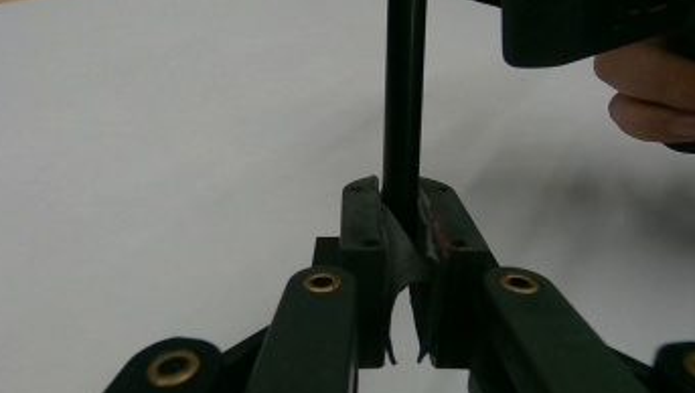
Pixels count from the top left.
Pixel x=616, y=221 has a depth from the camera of 21.4 cm.
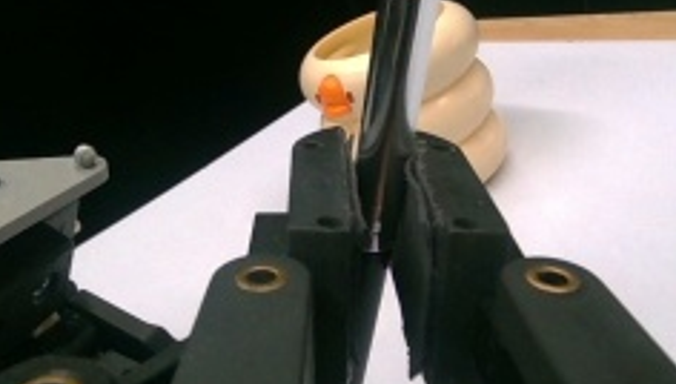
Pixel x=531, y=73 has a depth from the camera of 45.9 cm.
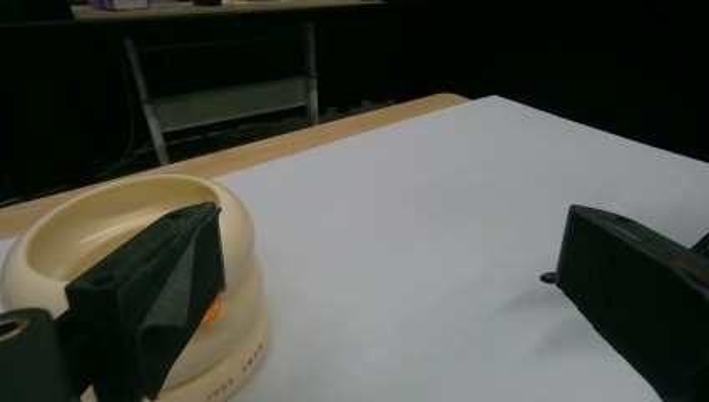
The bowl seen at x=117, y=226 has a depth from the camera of 20.1 cm.
